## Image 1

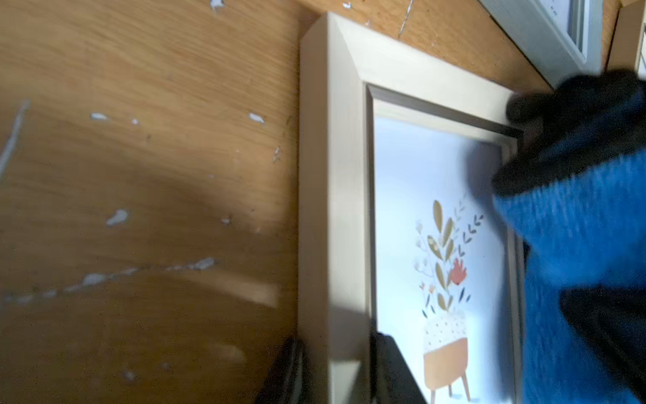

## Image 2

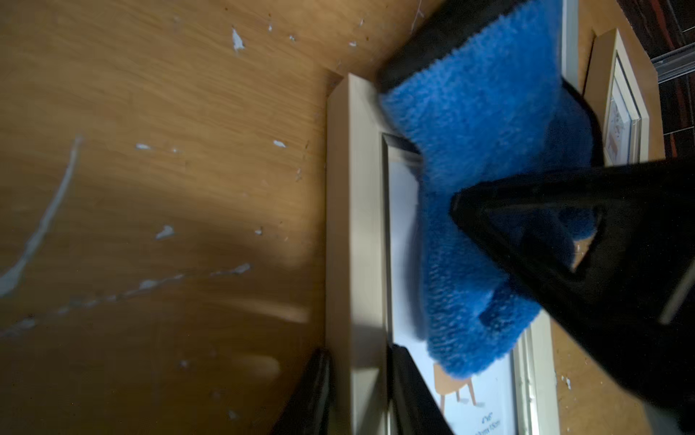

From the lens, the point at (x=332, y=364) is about 8.9cm away.
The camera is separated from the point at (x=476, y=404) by 12.8cm.
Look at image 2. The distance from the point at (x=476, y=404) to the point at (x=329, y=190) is 13.0cm.
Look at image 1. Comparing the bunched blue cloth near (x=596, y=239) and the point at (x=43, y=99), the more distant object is the bunched blue cloth near (x=596, y=239).
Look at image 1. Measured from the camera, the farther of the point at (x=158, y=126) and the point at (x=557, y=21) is the point at (x=557, y=21).
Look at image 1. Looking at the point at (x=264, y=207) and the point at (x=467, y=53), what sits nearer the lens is the point at (x=264, y=207).
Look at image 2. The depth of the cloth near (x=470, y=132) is 9.8cm.
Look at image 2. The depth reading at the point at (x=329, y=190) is 10.1cm.
